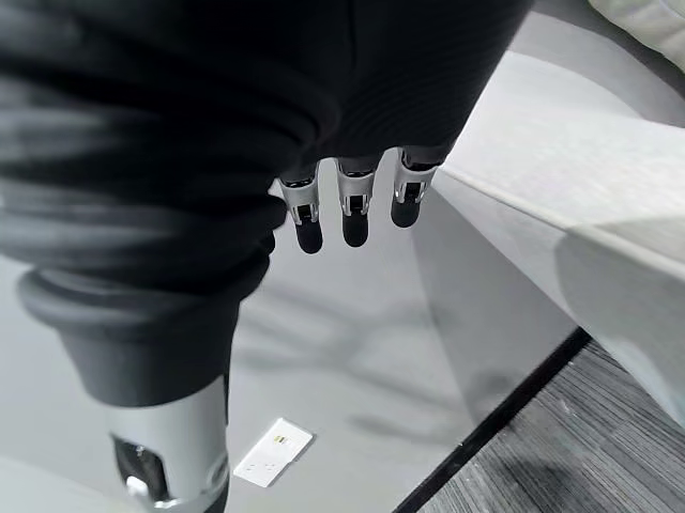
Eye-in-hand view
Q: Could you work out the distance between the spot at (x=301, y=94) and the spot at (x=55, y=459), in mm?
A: Around 745 mm, point to point.
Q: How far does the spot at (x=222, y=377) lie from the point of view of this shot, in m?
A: I'd estimate 0.072 m.
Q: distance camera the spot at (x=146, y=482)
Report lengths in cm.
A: It's roughly 6.8 cm from the lens.
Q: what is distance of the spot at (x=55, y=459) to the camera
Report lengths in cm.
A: The camera is 55.3 cm from the spot at (x=55, y=459).
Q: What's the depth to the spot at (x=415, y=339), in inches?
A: The spot at (x=415, y=339) sits about 26.1 in away.
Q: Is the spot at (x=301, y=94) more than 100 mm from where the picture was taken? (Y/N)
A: N
